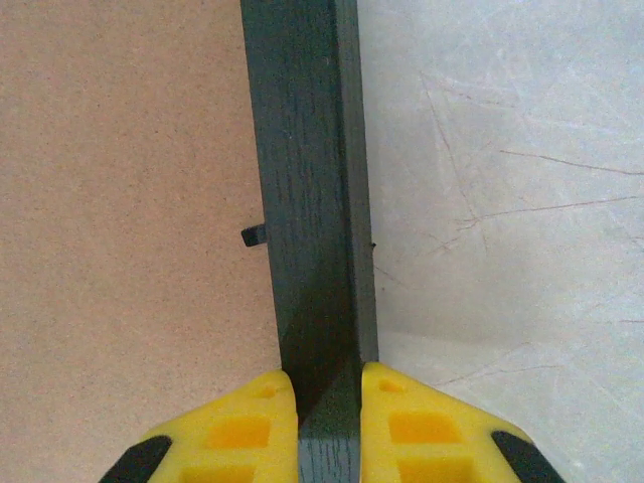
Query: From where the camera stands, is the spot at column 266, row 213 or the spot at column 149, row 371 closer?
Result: the spot at column 266, row 213
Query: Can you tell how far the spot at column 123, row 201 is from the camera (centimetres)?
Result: 12.2 cm
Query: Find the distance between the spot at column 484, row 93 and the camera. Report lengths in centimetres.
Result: 8.9 cm
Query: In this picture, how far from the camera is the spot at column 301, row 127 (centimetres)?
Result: 7.9 cm
